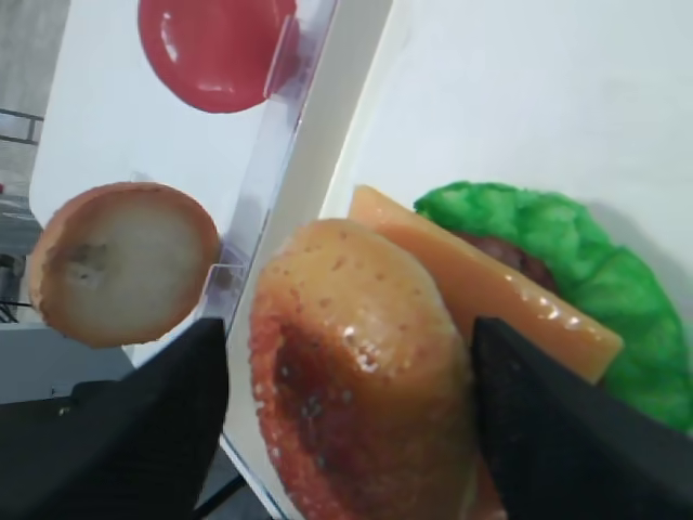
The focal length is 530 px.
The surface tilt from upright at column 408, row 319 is 31°.
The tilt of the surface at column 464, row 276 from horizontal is 5°.
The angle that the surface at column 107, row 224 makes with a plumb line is 2°.
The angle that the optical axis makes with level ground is 46°.
